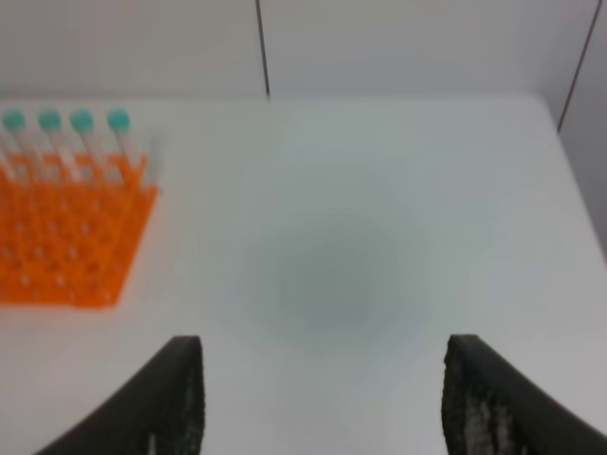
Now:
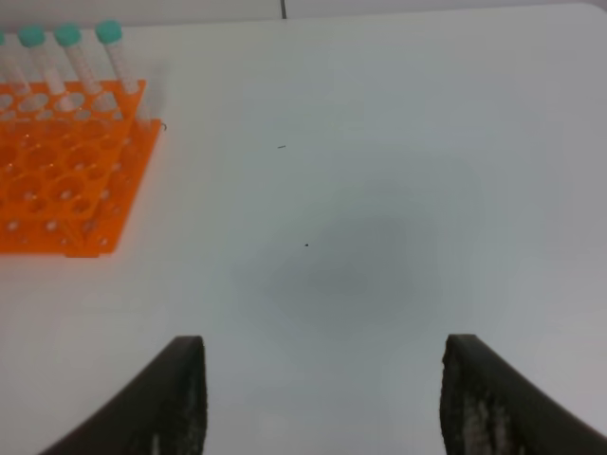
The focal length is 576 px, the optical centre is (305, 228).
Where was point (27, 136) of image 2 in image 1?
[41, 202]
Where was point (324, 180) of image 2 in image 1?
[298, 245]
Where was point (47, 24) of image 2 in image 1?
[55, 91]
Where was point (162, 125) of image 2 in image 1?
[159, 189]
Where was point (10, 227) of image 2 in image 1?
[24, 283]
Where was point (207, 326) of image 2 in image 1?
hidden
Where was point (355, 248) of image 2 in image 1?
[322, 307]
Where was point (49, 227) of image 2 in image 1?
[60, 282]
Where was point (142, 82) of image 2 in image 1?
[144, 159]
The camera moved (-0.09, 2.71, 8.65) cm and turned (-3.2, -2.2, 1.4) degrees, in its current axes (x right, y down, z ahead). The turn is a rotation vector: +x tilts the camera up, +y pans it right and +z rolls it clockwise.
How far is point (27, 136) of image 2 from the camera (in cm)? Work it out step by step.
Match in image 1: (41, 202)
Lens distortion: small
Corrected for the turn = (41, 202) rotated by (3.2, 2.2, -1.4) degrees = (65, 176)
Shift in y = 176 - 136 = 40 px
Pixels from centre = 176 - 228 = -52 px
Depth = (focal length · move down - pixels from centre · move ahead) / shift = (576 · 2.71 - (-52) · 8.65) / 40 = (1560.96 - (-449.8)) / 40 = 2010.76 / 40 = 50.3 cm
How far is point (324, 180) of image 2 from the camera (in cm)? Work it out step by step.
Match in image 1: (298, 245)
Lens distortion: small
Corrected for the turn = (298, 245) rotated by (3.2, 2.2, -1.4) degrees = (320, 213)
Shift in y = 213 - 180 = 33 px
Pixels from centre = 213 - 228 = -15 px
Depth = (focal length · move down - pixels from centre · move ahead) / shift = (576 · 2.71 - (-15) · 8.65) / 33 = (1560.96 - (-129.75)) / 33 = 1690.71 / 33 = 51.2 cm
